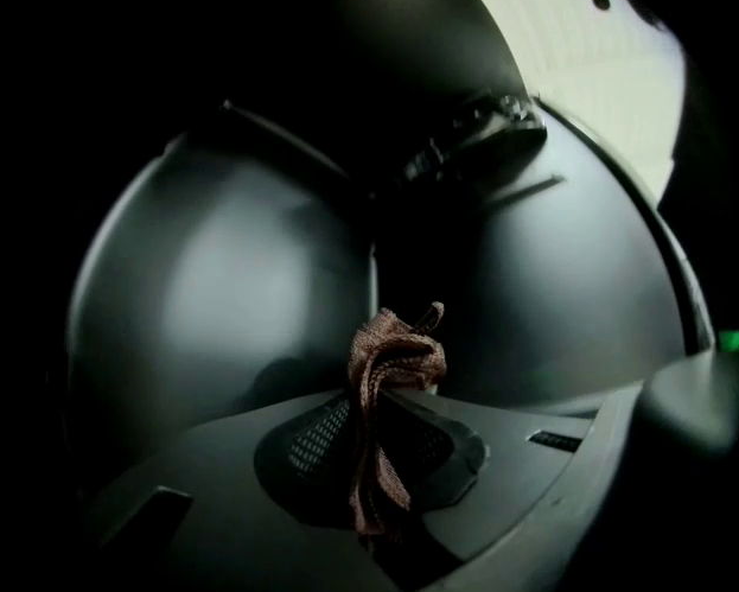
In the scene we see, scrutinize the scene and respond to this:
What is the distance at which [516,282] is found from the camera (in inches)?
5.85

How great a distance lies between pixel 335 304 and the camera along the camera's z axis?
0.670 ft

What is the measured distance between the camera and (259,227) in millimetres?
156

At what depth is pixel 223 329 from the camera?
11.9cm

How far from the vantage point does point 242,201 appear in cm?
14.5

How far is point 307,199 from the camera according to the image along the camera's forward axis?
0.205 metres

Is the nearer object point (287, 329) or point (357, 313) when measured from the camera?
point (287, 329)

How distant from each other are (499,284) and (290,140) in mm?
329

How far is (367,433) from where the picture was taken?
100 mm

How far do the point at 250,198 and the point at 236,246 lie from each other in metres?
0.058

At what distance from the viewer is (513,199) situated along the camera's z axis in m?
0.155

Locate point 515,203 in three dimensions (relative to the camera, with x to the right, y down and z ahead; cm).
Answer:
(16.4, -10.3, 15.4)

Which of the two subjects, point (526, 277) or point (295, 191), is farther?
point (295, 191)

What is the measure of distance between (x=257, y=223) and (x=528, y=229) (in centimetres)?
28.0

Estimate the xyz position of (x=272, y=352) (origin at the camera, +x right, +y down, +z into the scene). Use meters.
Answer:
(-0.086, 0.051, 0.144)

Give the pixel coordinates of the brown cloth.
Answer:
(399, 354)

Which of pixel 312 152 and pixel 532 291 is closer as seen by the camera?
pixel 532 291

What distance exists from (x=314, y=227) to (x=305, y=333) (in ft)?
0.418
